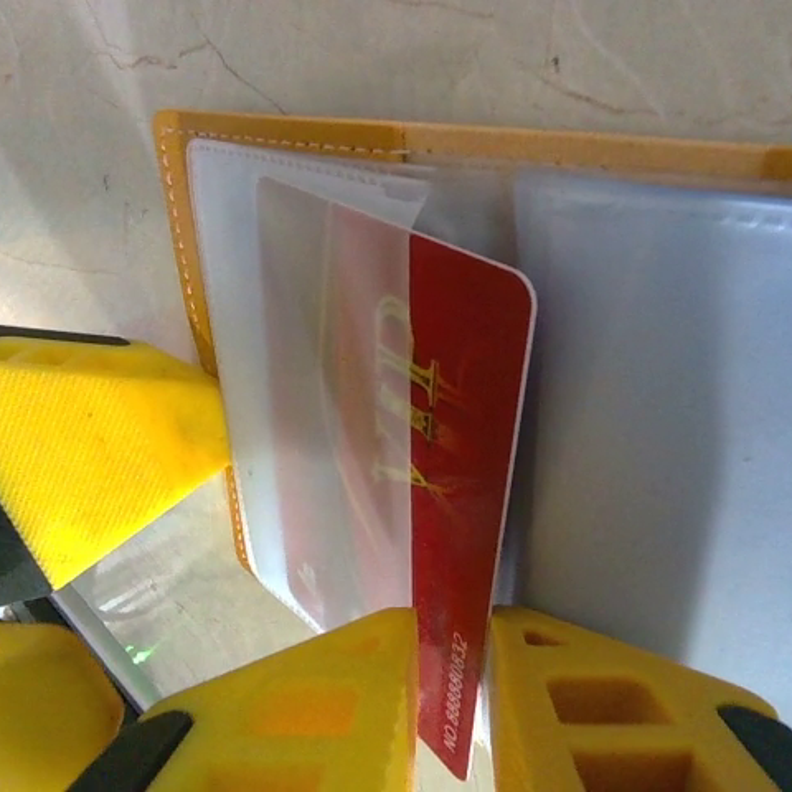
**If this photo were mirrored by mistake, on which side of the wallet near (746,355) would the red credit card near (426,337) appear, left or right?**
right

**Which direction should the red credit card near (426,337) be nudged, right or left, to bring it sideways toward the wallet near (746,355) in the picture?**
right

